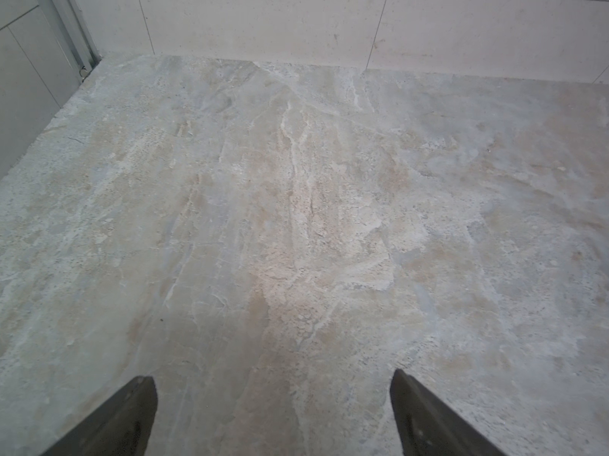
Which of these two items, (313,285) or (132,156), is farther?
(132,156)

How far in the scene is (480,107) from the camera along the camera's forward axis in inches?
12.40

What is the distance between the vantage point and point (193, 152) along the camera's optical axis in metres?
0.223

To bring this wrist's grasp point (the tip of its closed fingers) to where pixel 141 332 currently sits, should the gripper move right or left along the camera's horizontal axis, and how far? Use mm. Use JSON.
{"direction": "left", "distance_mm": 86}

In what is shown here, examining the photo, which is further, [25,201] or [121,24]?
[121,24]

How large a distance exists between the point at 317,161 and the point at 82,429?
0.215m

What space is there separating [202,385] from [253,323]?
0.134 ft

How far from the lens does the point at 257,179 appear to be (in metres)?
0.213

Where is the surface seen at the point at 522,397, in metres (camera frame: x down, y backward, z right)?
(0.087, -0.151, 0.118)

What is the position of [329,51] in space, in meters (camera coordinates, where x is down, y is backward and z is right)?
(-0.229, -0.368, 0.032)

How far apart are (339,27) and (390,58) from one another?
0.269ft

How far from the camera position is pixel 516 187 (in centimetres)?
24.5

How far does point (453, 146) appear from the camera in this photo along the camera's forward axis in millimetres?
268

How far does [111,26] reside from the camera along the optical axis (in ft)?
1.046

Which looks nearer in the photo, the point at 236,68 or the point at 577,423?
the point at 577,423

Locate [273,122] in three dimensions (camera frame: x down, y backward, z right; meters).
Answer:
(-0.098, -0.258, -0.033)

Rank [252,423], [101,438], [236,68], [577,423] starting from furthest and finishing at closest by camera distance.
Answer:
[236,68], [577,423], [252,423], [101,438]

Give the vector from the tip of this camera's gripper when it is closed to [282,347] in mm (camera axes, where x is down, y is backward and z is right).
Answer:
(12, -54, -3)

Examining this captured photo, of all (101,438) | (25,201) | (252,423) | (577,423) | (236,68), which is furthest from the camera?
(236,68)

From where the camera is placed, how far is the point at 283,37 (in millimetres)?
351

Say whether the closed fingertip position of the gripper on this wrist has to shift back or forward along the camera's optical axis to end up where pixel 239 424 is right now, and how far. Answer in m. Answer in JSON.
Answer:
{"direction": "forward", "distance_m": 0.030}

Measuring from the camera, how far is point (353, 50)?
1.217 ft

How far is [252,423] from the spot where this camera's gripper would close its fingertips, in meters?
0.053

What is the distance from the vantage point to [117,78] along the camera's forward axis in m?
0.283

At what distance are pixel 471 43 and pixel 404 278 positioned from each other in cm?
37.0

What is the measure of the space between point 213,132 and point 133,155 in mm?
74

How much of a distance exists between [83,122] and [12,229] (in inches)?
4.92
